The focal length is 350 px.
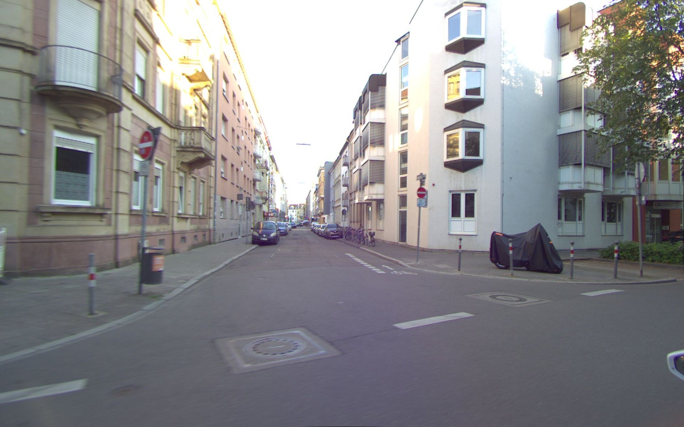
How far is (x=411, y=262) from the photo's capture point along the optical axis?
42.9 feet

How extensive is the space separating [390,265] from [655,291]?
22.7 feet

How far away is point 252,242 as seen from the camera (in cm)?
2347

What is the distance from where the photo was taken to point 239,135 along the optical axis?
105 ft

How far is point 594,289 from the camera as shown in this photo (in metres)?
7.91

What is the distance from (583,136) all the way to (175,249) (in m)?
20.5

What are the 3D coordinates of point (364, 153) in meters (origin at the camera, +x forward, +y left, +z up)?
(28.69, -1.65, 4.93)

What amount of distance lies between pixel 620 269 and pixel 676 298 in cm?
465

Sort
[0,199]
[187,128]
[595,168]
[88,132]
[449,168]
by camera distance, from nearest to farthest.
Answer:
1. [0,199]
2. [88,132]
3. [187,128]
4. [449,168]
5. [595,168]

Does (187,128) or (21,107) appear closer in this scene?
(21,107)

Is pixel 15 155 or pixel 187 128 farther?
pixel 187 128

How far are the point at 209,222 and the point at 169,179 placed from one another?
6.79 m

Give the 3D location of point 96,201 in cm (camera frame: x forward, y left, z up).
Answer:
(945, 668, 39)

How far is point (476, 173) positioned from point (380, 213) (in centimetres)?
1154

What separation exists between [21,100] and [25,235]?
2.97 m

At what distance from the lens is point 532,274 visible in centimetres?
1026

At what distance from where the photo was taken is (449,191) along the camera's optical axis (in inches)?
701

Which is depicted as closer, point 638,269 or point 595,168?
point 638,269

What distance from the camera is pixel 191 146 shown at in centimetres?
1470

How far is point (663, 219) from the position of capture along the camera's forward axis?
89.3 feet

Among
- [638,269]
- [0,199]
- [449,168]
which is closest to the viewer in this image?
[0,199]

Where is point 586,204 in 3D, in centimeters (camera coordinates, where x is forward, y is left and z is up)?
(2086, -1441, 65)

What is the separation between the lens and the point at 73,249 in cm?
874
